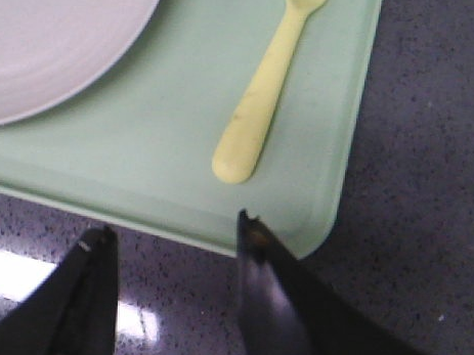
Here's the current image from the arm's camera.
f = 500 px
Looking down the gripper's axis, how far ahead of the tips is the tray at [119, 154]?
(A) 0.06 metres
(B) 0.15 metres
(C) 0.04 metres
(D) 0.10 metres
(B)
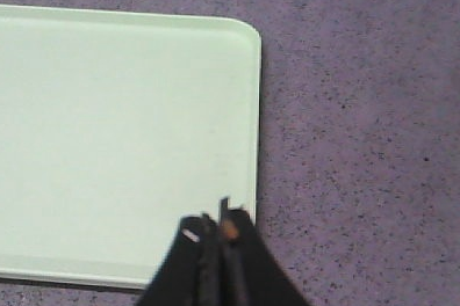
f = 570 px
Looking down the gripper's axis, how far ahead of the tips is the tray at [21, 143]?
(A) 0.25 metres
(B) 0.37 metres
(A)
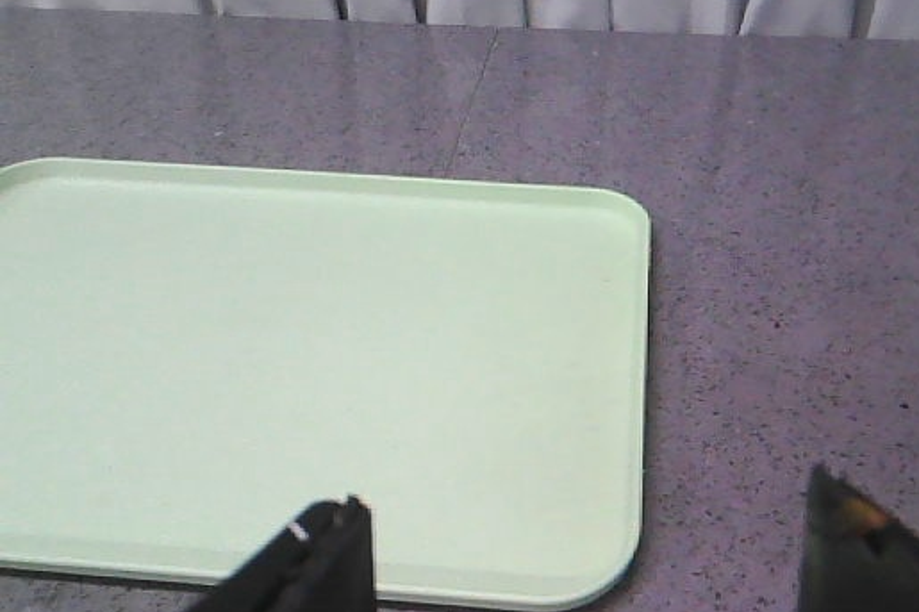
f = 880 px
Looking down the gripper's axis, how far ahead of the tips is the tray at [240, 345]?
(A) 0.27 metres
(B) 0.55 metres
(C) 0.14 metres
(A)
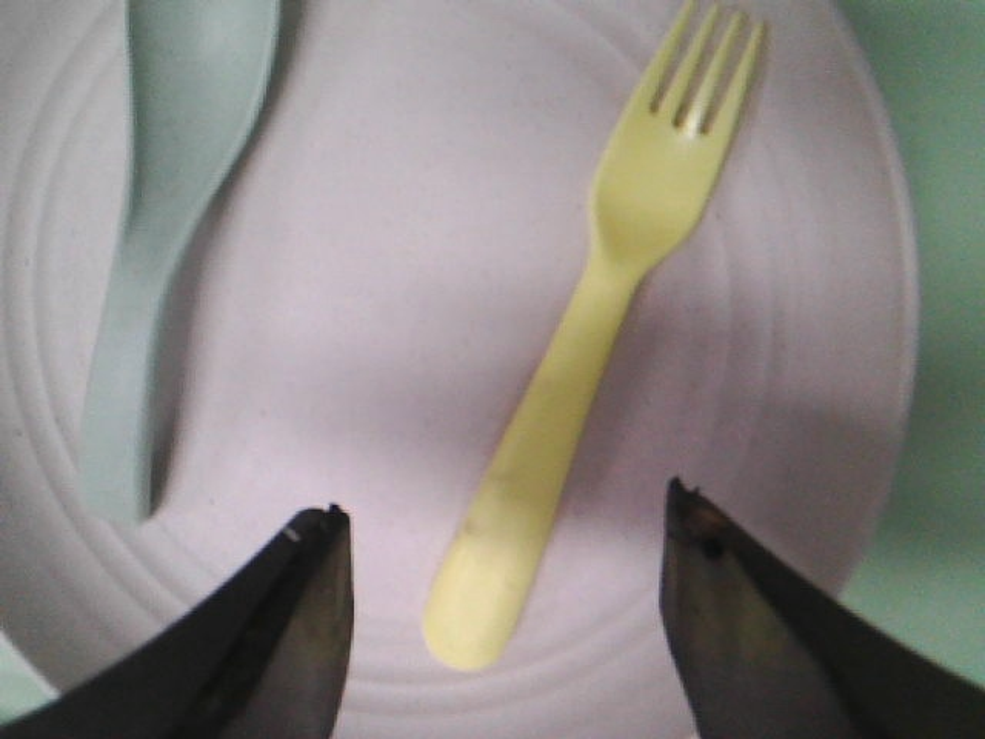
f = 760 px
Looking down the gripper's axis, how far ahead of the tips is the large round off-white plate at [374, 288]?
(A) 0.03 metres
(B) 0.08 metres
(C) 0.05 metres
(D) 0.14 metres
(B)
